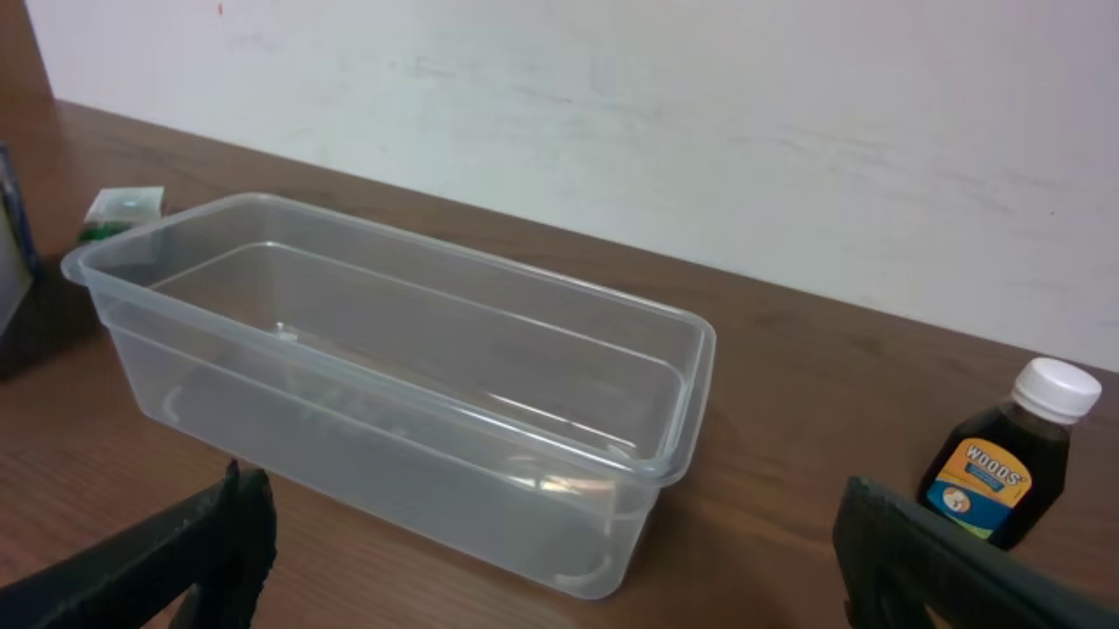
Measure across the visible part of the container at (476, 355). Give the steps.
Actual size ≈ 15.5 cm
Edges: (337, 498), (414, 235)
Apparent size = √((414 − 337)² + (498 − 235)²) = 274 px
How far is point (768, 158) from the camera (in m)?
0.536
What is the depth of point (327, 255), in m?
0.369
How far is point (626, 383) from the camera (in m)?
0.347
